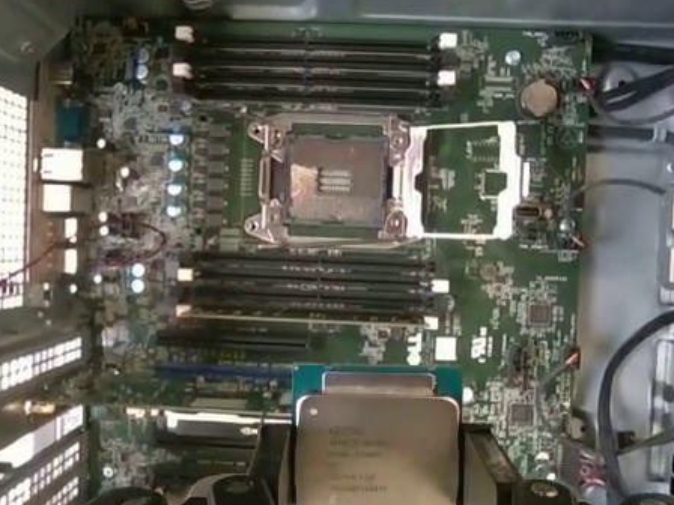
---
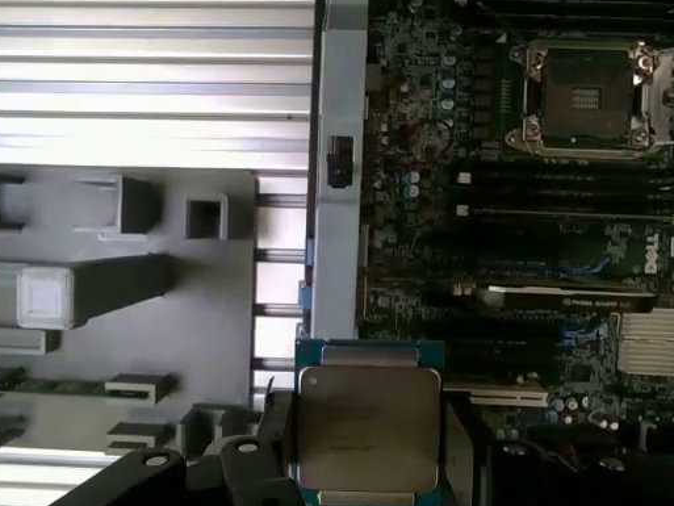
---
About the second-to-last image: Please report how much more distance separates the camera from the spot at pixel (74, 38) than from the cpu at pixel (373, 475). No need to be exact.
192 millimetres

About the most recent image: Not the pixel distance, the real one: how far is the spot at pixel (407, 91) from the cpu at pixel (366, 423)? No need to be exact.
247 millimetres

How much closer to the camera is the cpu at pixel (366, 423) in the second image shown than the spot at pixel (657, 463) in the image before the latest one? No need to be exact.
202 millimetres

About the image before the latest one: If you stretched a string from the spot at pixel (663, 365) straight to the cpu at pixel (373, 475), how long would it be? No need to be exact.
279 millimetres

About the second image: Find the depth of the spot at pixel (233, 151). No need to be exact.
372 millimetres

